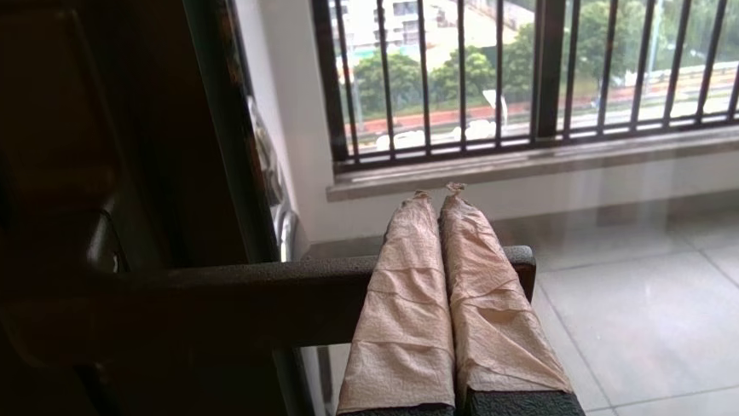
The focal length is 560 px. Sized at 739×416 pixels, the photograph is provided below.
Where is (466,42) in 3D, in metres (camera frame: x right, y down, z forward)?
(0.331, -0.548, 1.863)

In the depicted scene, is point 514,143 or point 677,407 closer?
point 677,407

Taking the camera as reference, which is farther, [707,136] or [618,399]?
[707,136]

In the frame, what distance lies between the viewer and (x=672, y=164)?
79.32 inches

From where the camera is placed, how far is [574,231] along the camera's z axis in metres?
2.000

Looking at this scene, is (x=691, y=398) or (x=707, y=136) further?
(x=707, y=136)

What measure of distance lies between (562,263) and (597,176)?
1.247ft

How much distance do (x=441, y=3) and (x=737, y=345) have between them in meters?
1.356

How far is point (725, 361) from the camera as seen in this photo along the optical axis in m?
1.441

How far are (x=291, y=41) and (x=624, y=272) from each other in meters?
1.304

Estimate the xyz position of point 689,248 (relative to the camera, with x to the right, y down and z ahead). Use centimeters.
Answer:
(112.7, 14.3, 187.2)

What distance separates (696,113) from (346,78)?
1345 mm

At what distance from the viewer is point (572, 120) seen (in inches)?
80.20

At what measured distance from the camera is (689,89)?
2.030 metres

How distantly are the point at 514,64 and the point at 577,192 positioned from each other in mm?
524

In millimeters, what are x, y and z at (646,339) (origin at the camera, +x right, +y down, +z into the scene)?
(806, 382, 1532)

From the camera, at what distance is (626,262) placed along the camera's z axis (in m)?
1.838

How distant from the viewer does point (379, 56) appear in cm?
185.7

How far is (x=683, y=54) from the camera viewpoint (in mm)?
1963

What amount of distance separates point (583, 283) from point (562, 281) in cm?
6.5

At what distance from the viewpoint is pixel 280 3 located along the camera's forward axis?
1652 mm
